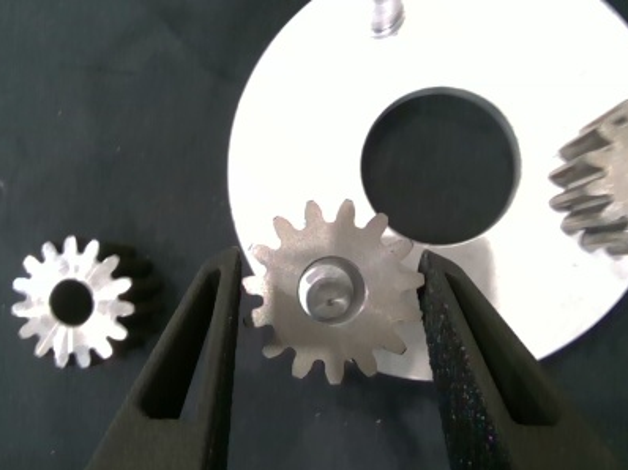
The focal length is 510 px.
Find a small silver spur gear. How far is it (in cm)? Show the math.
Pixel: (73, 306)
Endpoints: (72, 237), (72, 354)
Span in pixels = 354 - 237 = 117 px
Actual span ≈ 3.7 cm
Depth = focal length * actual span / span in pixels = 510 * 3.7 / 117 = 16.1 cm
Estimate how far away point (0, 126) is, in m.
0.189
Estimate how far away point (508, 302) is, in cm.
16.1
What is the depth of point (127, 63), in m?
0.183
